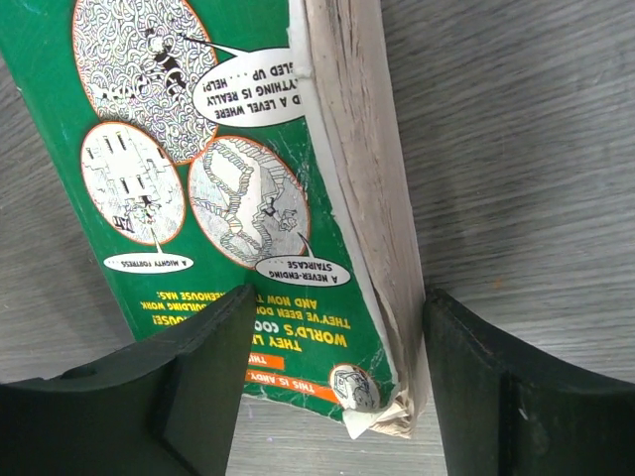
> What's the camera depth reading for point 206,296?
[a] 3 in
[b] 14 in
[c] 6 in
c
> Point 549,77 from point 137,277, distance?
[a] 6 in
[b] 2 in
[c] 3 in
a
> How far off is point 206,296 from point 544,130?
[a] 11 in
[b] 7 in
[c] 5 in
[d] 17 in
c
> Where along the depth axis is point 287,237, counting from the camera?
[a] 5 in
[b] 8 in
a
